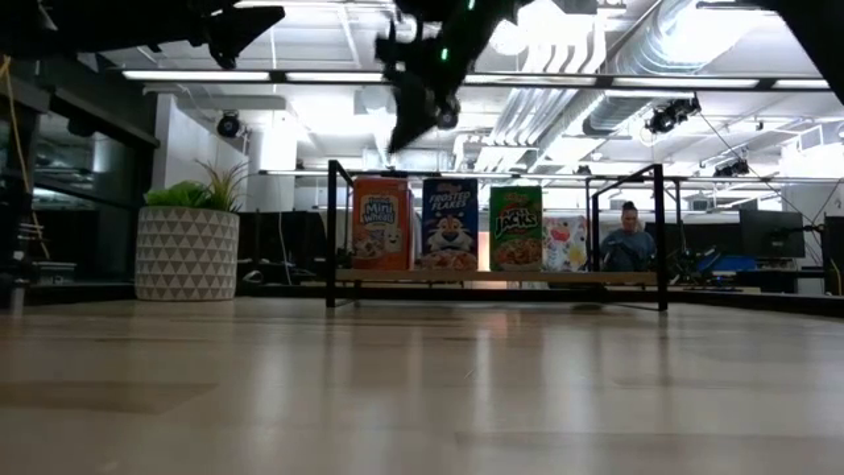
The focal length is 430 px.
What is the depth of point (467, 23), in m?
0.475
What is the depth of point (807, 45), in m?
0.420
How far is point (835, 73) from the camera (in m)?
0.405
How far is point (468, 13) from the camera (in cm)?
47.2
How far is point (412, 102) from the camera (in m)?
0.444
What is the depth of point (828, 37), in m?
0.394
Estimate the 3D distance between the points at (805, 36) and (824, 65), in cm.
3.4
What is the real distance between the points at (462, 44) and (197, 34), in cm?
28.8
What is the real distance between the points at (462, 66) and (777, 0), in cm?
31.6
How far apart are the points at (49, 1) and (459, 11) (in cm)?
42.5
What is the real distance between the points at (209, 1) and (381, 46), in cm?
17.7
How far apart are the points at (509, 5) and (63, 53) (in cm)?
45.6
